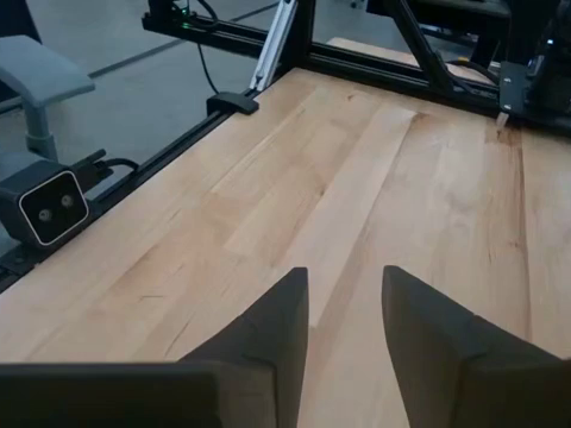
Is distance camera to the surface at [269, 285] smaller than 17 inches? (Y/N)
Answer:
Y
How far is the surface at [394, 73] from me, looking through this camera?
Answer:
Somewhere near 21.9 inches.
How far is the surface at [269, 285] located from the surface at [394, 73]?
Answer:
approx 16.4 inches
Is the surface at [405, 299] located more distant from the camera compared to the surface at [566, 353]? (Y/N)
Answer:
N
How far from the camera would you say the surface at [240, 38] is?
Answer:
The camera is 24.0 inches from the surface at [240, 38].
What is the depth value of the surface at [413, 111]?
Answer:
19.7 inches or so.
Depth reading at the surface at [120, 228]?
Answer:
12.3 inches from the camera.
